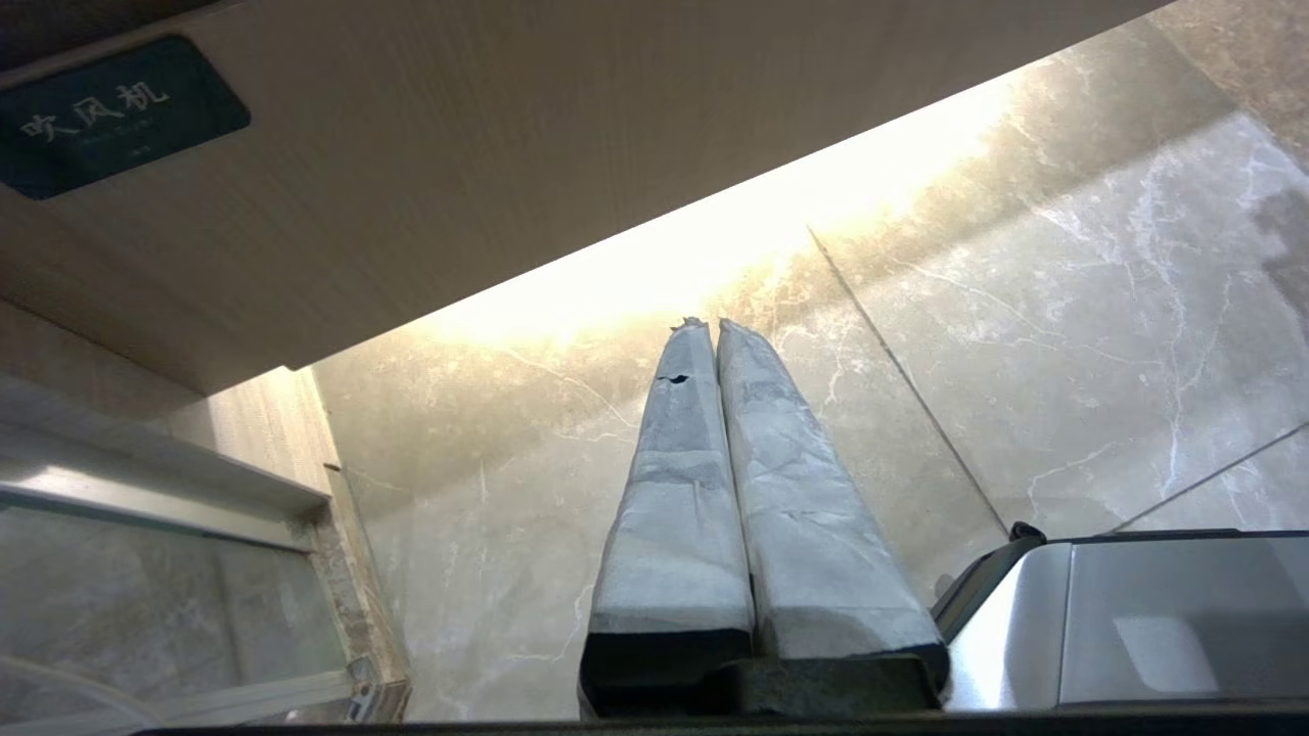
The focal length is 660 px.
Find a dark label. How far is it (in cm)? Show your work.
Location: (114, 113)
Edge pixels: (96, 60), (132, 168)
Size in pixels = sqrt((132 - 96)^2 + (168 - 60)^2) = 114 px
Actual size: about 5.2 cm
Depth = focal length * actual size / size in pixels = 660 * 5.2 / 114 = 30.1 cm
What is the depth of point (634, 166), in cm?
47.3
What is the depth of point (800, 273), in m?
0.742
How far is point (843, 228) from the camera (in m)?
0.760
